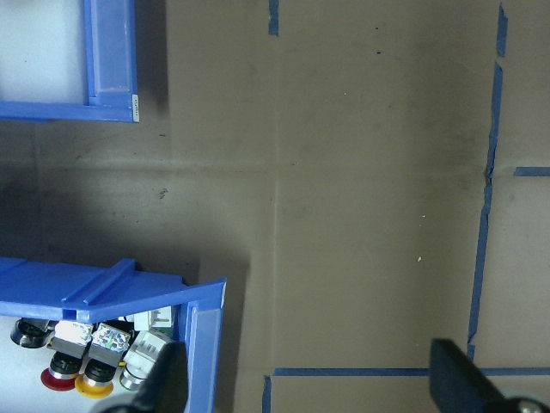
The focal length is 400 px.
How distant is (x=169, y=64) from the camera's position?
40.7 centimetres

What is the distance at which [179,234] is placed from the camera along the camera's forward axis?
1.433 ft

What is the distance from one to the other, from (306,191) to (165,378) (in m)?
0.326

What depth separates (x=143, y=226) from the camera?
17.10 inches

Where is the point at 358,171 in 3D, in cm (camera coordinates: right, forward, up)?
(8.7, 43.1, 3.7)

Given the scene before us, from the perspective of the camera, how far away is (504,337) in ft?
1.533

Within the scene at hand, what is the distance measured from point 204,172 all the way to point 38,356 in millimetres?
280

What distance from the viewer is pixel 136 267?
441 millimetres

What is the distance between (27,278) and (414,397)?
1.459 ft

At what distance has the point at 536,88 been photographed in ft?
1.380

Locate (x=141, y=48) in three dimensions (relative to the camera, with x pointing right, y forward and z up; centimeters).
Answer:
(-14.0, 40.4, 16.0)

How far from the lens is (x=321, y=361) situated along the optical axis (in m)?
0.466

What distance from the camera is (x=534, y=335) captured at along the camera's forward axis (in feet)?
1.535

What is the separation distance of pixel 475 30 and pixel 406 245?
236mm

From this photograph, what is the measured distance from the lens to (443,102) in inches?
16.57

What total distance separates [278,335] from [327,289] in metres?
0.079

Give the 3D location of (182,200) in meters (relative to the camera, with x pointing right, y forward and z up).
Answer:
(-0.104, 0.431, 0.006)

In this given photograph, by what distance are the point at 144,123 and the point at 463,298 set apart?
0.405m
